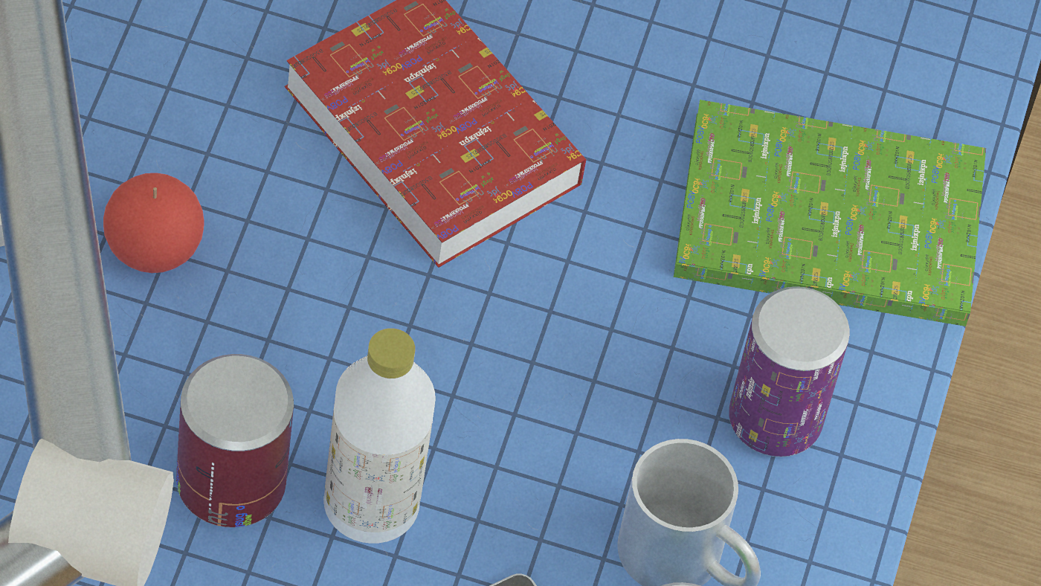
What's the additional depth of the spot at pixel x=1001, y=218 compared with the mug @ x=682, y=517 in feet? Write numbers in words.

three feet

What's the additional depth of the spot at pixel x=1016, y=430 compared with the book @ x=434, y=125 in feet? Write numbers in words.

two feet

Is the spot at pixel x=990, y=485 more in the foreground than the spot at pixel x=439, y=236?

no

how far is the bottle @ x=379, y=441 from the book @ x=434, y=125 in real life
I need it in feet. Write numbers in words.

one foot

